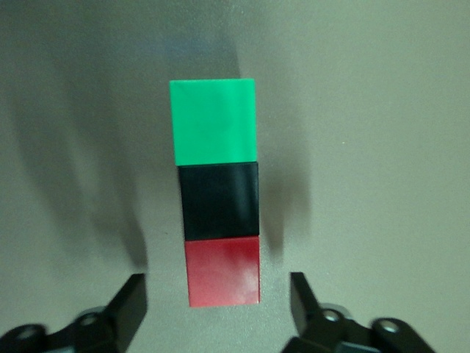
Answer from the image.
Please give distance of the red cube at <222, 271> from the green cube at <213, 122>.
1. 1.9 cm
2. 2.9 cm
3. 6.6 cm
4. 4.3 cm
3.
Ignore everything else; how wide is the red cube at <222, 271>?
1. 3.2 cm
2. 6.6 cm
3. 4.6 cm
1.
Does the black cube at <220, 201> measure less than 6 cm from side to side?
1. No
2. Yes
2.
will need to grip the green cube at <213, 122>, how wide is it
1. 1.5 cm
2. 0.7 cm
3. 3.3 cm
3.
